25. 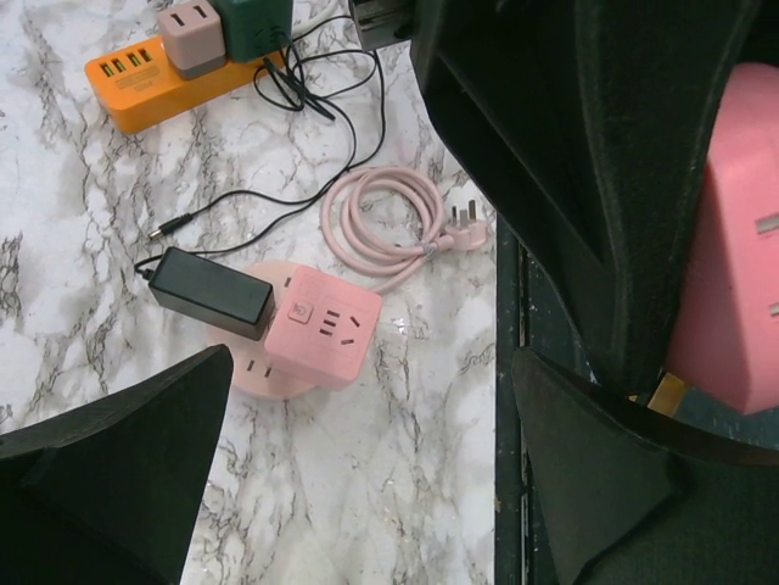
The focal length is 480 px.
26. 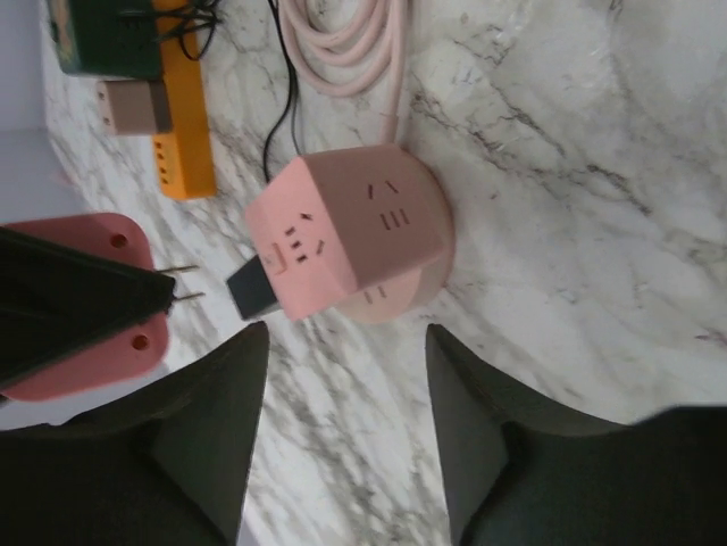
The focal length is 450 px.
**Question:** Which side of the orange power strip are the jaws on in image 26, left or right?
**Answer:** right

